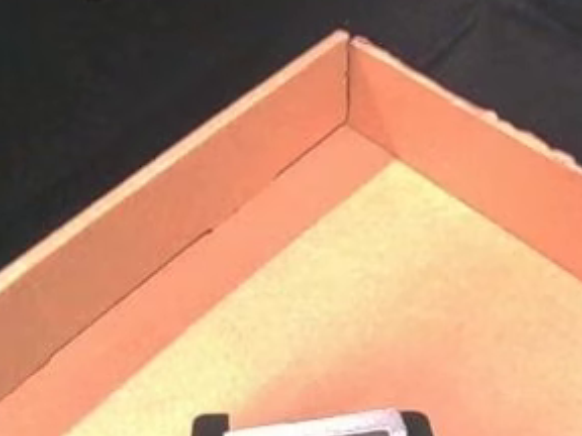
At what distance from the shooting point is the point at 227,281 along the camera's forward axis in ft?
0.81

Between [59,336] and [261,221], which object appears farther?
[261,221]

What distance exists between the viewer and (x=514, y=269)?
24.9 centimetres

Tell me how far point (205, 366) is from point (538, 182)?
0.362 ft

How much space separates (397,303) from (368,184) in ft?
0.15

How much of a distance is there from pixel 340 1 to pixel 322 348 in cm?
16.1

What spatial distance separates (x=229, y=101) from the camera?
11.68 inches

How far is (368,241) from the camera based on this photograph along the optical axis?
25.6cm

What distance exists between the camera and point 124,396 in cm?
22.5

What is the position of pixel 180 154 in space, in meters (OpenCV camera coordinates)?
(-0.032, -0.018, 0.228)

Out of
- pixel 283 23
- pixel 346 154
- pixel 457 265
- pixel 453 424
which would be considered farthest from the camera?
pixel 283 23

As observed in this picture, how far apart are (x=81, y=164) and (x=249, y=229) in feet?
0.22

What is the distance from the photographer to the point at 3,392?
0.731 feet

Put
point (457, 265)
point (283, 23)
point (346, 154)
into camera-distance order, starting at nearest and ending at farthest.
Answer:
point (457, 265) < point (346, 154) < point (283, 23)

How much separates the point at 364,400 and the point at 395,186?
3.02 inches

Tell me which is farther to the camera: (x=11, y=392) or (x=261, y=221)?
(x=261, y=221)

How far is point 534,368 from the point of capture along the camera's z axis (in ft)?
0.75

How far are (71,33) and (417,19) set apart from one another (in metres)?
0.14

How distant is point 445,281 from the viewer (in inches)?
9.73

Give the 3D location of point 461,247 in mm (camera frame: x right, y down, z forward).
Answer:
(53, 9, 254)

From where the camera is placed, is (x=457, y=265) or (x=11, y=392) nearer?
(x=11, y=392)

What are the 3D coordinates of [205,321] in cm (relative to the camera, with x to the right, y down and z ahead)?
(-2.6, 3.1, 23.9)

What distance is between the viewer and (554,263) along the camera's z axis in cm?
25.0
